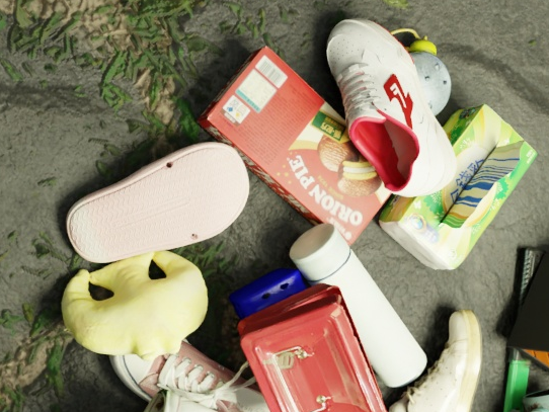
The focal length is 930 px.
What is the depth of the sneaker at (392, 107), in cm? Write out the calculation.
Edge pixels: (346, 19), (425, 194)
Real size across the view: about 22.6 cm
Size in the image = sqrt((425 - 346)^2 + (194 - 19)^2) = 192 px
Distance = focal length * real size / size in the image = 930 * 22.6 / 192 = 109.5 cm
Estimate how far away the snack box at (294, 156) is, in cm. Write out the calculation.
Edge pixels: (230, 82), (376, 213)
Real size across the view: about 23.7 cm
Size in the image = sqrt((376 - 230)^2 + (213 - 82)^2) = 196 px
Distance = focal length * real size / size in the image = 930 * 23.7 / 196 = 112.5 cm
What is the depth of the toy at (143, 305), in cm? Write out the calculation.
Edge pixels: (61, 305), (208, 305)
Real size across the view: about 16.7 cm
Size in the image = 208 - 61 = 147 px
Distance = focal length * real size / size in the image = 930 * 16.7 / 147 = 105.7 cm
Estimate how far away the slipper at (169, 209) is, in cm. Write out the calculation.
Edge pixels: (76, 252), (246, 167)
Real size across the view: about 22.2 cm
Size in the image = sqrt((246 - 76)^2 + (252 - 167)^2) = 190 px
Distance = focal length * real size / size in the image = 930 * 22.2 / 190 = 108.7 cm
